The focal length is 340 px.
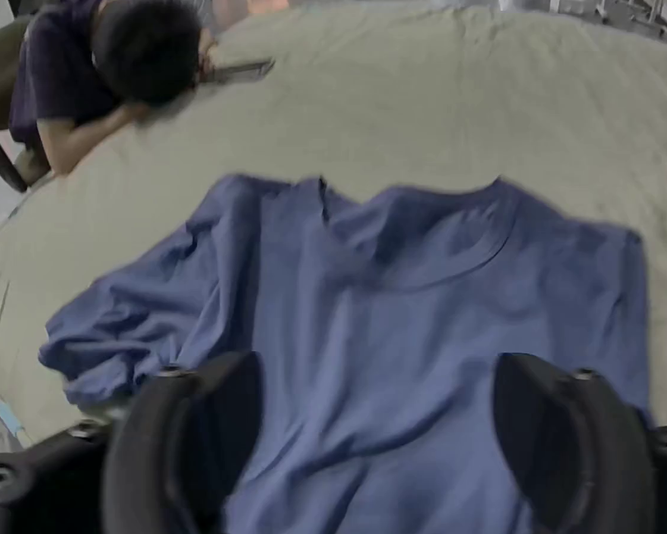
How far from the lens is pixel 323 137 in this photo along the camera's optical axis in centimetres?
37.6

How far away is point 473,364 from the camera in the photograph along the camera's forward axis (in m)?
0.203

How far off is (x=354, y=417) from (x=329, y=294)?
0.286 feet

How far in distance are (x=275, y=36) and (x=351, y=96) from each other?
405mm

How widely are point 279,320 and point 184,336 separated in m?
0.079

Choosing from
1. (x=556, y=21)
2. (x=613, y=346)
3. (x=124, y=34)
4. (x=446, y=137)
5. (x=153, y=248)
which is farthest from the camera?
(x=556, y=21)

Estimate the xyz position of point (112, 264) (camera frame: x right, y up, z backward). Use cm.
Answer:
(-23.5, -0.7, -31.7)

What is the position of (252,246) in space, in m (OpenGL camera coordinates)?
(-0.068, 0.016, -0.283)

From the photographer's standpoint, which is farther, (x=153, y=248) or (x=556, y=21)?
(x=556, y=21)

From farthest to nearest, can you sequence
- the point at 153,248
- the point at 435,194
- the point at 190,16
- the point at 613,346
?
the point at 190,16 > the point at 153,248 > the point at 435,194 > the point at 613,346

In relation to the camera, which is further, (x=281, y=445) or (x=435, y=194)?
(x=435, y=194)

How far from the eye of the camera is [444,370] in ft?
0.674

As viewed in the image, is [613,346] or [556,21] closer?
[613,346]

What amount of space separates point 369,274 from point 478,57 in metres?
0.463

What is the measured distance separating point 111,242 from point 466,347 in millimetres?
368

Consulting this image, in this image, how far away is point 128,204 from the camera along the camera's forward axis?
0.369 metres

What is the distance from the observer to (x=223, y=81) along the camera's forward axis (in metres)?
0.531

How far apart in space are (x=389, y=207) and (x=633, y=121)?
1.318ft

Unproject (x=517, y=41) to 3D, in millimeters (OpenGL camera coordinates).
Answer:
(357, 434, -493)

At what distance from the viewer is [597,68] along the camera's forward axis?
1.332 ft

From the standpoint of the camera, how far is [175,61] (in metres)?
0.474

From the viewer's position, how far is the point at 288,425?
8.13 inches

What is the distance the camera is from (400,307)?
23.6 centimetres
